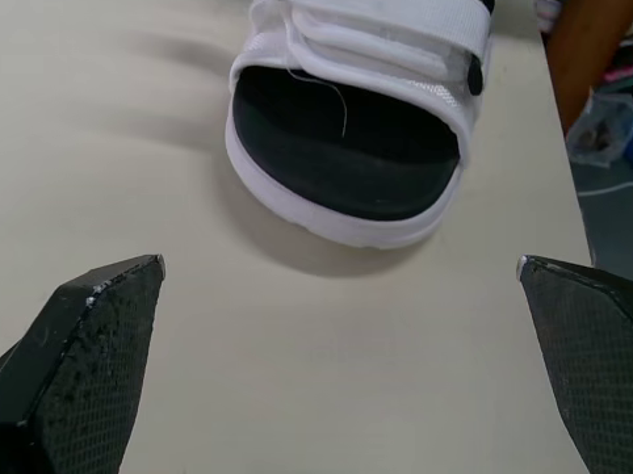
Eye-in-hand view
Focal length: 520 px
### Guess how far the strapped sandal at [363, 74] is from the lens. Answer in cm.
about 16.3 centimetres

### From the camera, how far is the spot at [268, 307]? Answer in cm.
about 15.9 centimetres

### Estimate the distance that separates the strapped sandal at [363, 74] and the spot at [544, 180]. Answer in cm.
about 10.3 centimetres

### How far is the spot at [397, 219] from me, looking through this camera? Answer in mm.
about 172 millimetres

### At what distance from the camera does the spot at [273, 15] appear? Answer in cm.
about 17.7 centimetres

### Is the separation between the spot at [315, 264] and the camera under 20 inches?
yes

